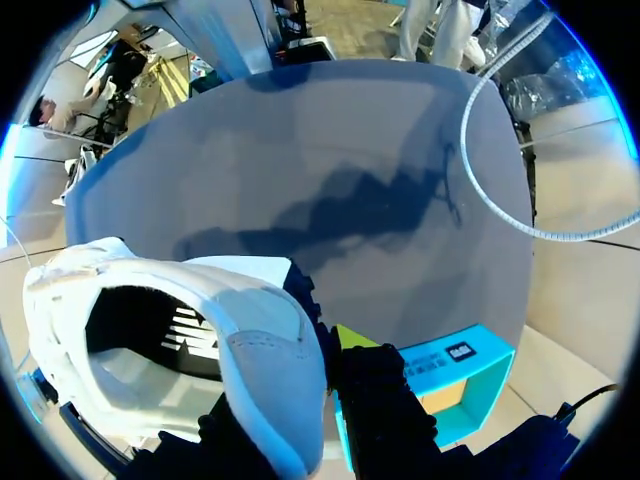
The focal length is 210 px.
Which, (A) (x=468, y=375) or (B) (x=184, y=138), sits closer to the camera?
(A) (x=468, y=375)

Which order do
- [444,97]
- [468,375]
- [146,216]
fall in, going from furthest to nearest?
[146,216] > [444,97] > [468,375]

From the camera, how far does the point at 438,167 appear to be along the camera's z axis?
1.144 ft

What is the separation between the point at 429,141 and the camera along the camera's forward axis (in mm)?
344

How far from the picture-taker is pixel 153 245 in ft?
1.248

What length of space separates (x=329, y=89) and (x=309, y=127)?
0.100m

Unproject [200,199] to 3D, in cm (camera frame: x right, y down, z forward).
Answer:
(-23.4, -9.0, 36.7)

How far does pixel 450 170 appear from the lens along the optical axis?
13.70 inches

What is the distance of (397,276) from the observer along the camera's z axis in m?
0.372

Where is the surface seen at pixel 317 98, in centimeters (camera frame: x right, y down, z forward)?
(-0.2, -28.5, 34.1)

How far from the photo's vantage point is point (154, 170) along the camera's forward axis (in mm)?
362

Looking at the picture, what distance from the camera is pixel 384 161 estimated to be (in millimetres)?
352

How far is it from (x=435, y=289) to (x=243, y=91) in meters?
0.573

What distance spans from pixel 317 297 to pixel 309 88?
1.349ft

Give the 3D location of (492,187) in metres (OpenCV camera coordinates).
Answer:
(0.396, -0.130, 0.347)

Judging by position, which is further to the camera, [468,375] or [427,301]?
[427,301]

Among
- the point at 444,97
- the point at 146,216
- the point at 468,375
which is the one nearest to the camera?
the point at 468,375

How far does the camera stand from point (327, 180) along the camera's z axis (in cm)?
35.8

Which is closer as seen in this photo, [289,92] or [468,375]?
[468,375]

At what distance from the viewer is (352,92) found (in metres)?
0.338

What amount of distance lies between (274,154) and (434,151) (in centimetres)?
31.1

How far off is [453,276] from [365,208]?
0.235 meters

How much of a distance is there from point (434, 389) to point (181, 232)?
1.835 ft
